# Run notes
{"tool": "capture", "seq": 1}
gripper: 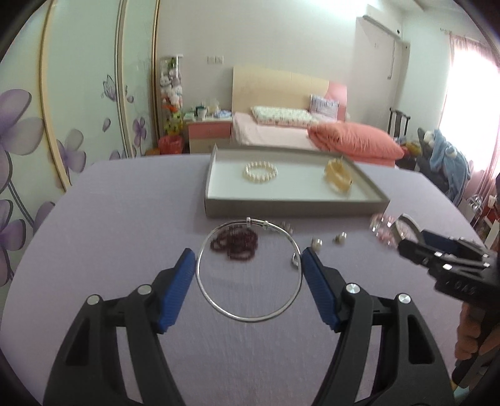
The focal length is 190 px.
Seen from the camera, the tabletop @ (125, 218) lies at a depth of 0.25 m.
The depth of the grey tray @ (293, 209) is 0.27 m.
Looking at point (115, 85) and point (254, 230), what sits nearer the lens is point (254, 230).
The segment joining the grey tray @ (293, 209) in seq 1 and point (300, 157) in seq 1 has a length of 0.21 m.
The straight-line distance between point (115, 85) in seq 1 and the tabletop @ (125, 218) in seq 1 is 1.30 m.
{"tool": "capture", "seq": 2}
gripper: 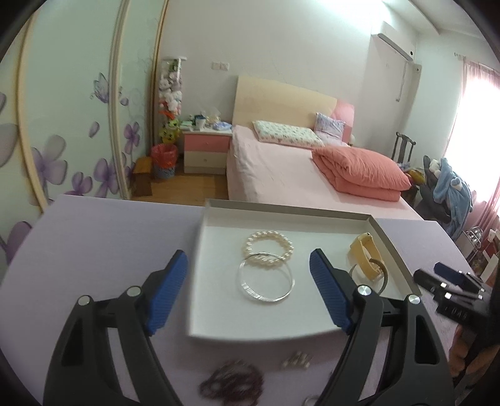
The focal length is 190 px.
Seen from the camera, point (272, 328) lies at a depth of 0.17 m.
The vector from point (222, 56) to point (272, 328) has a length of 2.12 m.
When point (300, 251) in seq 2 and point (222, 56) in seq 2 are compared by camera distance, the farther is point (222, 56) in seq 2.
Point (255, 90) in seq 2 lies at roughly 1.72 m from the camera.
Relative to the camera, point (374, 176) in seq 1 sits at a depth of 0.44 m.
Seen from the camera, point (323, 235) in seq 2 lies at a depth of 0.31 m.
